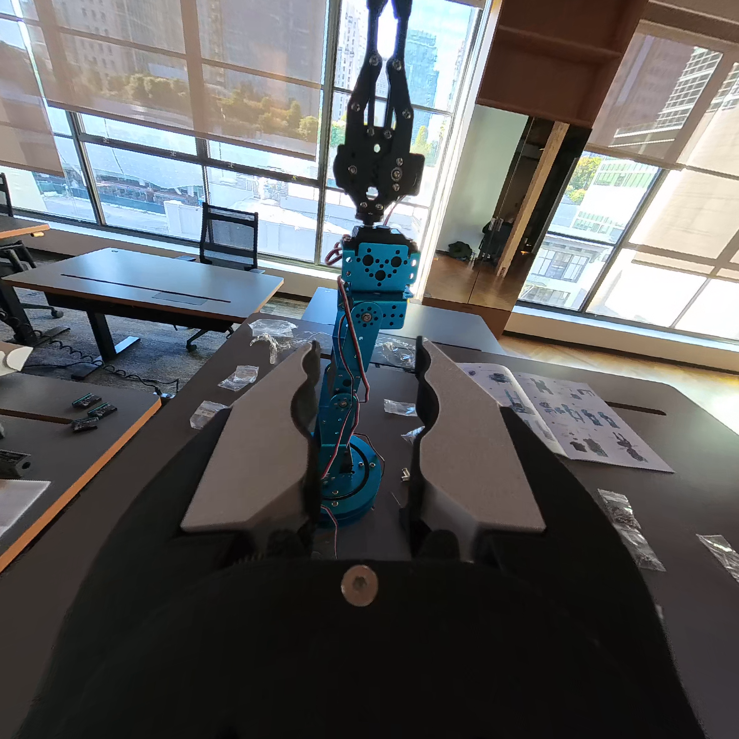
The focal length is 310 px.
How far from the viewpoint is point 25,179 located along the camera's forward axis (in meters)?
3.31

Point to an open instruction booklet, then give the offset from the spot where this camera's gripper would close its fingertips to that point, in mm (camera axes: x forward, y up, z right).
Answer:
(560,412), offset (529, -108, 420)

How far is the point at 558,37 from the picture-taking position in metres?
2.35

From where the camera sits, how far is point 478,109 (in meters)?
2.41

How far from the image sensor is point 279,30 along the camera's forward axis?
2631 mm

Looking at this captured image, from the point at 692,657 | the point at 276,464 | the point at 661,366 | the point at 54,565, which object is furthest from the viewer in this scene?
the point at 661,366

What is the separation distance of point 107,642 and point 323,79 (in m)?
3.84

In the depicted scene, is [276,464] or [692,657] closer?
[276,464]

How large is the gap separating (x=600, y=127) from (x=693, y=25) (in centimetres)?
72.7

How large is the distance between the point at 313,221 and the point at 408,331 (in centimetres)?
230.7

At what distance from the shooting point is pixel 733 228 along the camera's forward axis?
3342 millimetres

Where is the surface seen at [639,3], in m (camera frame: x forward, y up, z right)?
(2.124, 2.507, 1.853)

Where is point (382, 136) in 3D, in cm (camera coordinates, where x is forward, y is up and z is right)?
(18.9, 14.2, 0.8)

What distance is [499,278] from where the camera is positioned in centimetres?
307.2

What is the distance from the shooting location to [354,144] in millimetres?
190

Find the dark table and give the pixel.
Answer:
(120, 500)

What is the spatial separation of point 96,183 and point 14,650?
181.31 inches

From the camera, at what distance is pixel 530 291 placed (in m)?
3.83

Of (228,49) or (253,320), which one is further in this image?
(228,49)
